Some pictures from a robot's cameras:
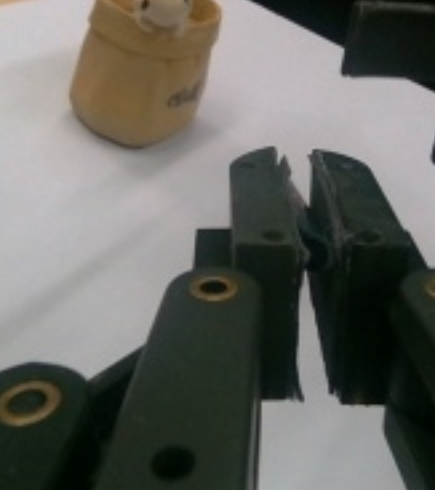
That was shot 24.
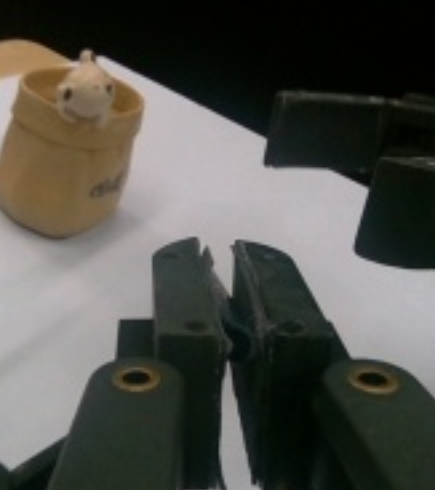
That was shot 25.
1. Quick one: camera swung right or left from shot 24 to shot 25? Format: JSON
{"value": "right"}
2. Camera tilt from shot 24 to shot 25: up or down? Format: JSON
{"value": "up"}
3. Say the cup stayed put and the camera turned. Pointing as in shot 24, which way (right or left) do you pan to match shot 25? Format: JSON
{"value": "right"}
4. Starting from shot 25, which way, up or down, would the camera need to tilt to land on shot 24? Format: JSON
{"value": "down"}
